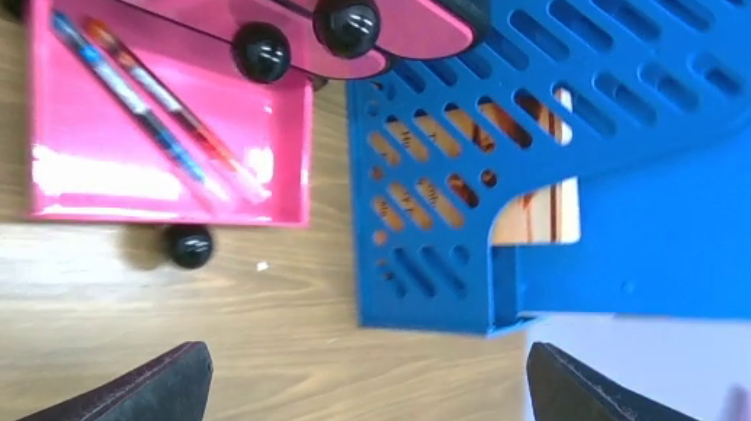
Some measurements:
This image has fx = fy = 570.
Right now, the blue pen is 0.253 m from the gripper tips.
